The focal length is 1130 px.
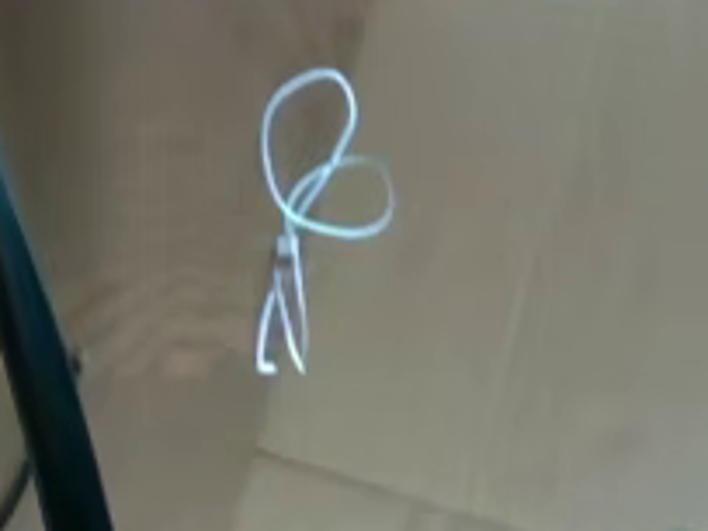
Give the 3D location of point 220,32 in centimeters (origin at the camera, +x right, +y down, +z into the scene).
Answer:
(-7.3, -12.4, 60.5)

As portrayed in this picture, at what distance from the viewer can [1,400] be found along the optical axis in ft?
1.478

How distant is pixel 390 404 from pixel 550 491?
129mm

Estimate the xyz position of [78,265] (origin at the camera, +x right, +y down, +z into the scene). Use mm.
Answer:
(-124, 0, 493)

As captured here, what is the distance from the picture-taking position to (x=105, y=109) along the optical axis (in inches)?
19.10

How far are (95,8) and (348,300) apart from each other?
1.537ft

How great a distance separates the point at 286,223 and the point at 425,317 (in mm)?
135

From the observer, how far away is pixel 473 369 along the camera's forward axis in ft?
2.854

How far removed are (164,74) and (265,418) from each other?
41.3 cm

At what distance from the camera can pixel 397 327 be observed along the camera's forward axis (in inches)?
34.84

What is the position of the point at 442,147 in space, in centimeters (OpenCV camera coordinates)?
(6.1, -8.9, 89.3)

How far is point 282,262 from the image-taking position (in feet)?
2.740

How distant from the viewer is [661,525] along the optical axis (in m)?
0.833

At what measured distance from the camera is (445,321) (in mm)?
878

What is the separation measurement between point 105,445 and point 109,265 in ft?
0.353

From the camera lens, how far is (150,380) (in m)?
0.621

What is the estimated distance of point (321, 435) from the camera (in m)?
0.885

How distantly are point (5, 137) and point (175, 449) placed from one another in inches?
13.13
